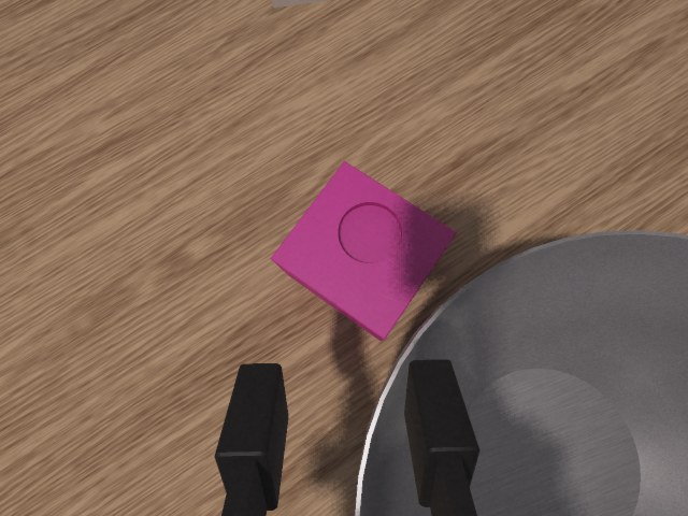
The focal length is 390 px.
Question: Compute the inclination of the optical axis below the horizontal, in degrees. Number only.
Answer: 77

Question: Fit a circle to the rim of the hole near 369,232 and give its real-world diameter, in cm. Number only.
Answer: 2.8

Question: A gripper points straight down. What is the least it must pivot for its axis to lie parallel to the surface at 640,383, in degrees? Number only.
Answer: 56

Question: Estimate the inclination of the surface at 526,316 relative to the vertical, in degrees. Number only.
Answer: 47

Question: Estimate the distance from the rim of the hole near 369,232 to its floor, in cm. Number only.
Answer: 0.4

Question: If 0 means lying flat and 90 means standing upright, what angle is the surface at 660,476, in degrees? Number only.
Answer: 34

